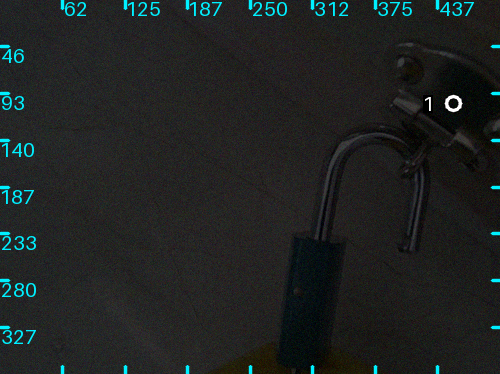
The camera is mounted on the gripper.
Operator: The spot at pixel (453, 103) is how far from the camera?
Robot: 2.4 inches or so.
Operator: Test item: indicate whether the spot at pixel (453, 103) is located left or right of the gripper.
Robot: Right, that's it.
